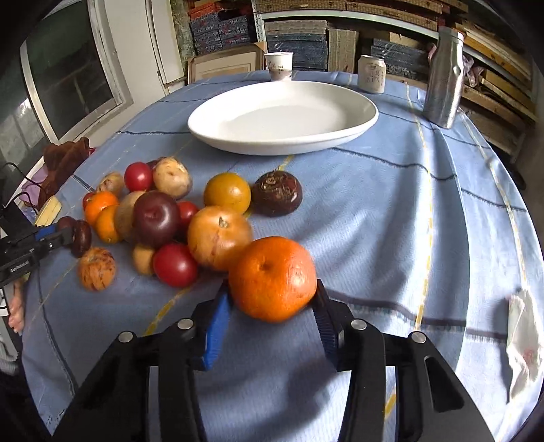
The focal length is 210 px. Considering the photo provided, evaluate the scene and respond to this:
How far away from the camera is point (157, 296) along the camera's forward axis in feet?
0.416

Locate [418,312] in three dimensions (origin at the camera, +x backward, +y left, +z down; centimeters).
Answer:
(-10.3, -9.2, 5.2)

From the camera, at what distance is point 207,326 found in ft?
0.248

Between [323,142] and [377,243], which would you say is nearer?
[377,243]

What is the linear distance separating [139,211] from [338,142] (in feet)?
0.605

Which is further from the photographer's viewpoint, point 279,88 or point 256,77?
point 256,77

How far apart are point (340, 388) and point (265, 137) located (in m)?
0.256

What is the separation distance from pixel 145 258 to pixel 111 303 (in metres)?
0.051

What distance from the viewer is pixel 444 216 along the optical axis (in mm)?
144

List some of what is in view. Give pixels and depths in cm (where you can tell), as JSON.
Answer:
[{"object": "can", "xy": [371, 78], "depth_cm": 32.8}, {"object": "paper cup", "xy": [279, 66], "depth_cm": 39.5}, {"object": "metal bottle", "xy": [444, 78]}, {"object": "white crumpled wrapper", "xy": [524, 343]}, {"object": "empty white plate", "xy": [282, 115], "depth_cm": 27.7}, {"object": "large orange", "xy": [272, 278], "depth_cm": 9.6}]

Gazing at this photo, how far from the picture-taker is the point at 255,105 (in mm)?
308

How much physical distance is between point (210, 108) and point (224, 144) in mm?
152

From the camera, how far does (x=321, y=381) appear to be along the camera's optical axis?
3.54 inches

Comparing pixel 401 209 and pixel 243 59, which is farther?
pixel 243 59

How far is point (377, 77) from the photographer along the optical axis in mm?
321

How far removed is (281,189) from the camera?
15.6 centimetres

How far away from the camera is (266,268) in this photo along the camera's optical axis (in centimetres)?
9.8

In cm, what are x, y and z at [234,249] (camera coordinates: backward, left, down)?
(-12.0, 2.3, 1.0)
